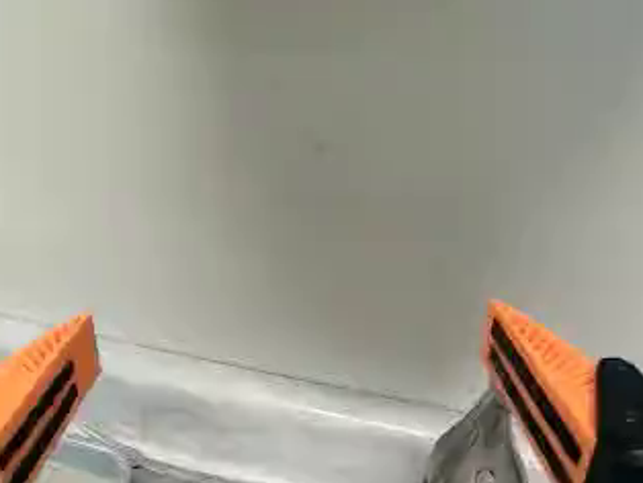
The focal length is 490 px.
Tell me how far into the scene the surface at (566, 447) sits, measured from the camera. approx. 13.4 centimetres
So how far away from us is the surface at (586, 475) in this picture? approx. 12.6 centimetres
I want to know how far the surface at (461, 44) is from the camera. approx. 23.9 centimetres
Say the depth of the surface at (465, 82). approx. 24.9 centimetres
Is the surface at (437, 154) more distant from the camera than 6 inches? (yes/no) yes
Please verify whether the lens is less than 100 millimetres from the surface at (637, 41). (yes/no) no
